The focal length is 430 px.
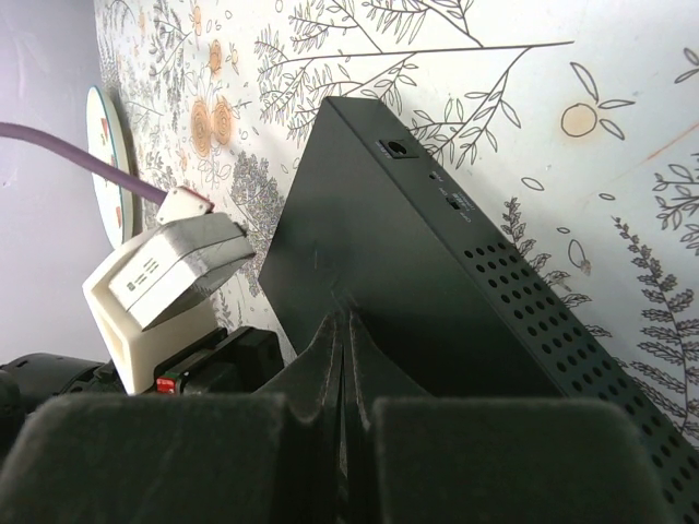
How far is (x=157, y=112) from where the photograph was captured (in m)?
0.38

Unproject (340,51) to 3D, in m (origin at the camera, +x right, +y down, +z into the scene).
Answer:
(-0.004, -0.086, 0.170)

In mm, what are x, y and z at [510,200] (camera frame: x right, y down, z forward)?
(46, -19, 122)

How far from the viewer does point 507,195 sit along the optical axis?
12.3 cm

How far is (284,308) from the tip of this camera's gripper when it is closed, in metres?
0.05

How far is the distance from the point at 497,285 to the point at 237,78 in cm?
20.4

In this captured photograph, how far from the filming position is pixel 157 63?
35.8 centimetres

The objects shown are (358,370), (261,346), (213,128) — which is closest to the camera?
(358,370)

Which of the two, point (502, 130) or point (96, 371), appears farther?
point (96, 371)

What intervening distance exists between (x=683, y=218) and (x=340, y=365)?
81 mm

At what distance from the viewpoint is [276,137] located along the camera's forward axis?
22.1 centimetres

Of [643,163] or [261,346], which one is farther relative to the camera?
[261,346]

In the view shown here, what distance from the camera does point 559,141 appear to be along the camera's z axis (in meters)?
0.11

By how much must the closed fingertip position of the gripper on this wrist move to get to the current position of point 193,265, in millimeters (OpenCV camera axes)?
(-55, -20, 6)

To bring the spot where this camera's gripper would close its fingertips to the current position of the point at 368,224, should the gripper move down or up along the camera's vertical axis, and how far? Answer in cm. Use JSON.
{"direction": "up", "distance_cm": 3.3}

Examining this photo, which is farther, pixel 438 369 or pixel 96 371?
pixel 96 371

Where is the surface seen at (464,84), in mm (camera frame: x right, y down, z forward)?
(34, -54, 127)

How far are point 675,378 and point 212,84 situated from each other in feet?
0.92

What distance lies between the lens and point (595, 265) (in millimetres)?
107

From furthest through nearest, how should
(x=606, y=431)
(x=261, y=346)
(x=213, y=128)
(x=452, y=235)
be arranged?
(x=213, y=128) > (x=261, y=346) > (x=452, y=235) > (x=606, y=431)

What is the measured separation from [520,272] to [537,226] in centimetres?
1.4

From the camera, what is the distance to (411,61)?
14.2 cm

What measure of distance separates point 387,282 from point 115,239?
0.58 m

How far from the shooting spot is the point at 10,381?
0.604 ft

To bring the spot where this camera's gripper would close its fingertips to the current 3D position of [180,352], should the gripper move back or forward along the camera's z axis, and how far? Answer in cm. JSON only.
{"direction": "forward", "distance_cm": 3.7}

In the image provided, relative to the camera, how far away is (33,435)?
0.03 metres
